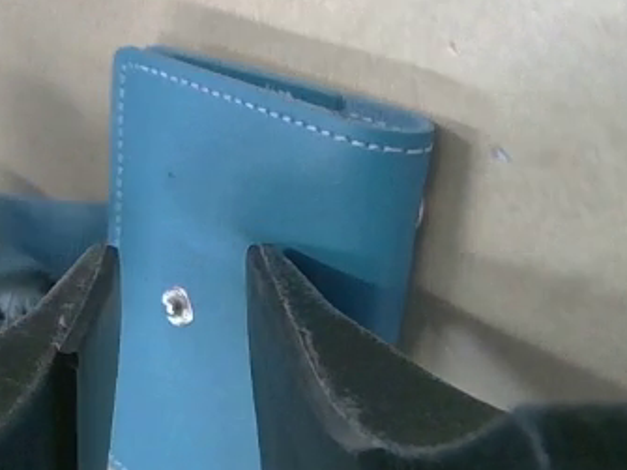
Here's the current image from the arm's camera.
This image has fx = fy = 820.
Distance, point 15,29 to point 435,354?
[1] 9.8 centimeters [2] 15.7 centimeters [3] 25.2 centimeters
2
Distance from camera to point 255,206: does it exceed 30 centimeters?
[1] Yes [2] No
2
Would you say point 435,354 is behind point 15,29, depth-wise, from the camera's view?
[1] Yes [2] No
2
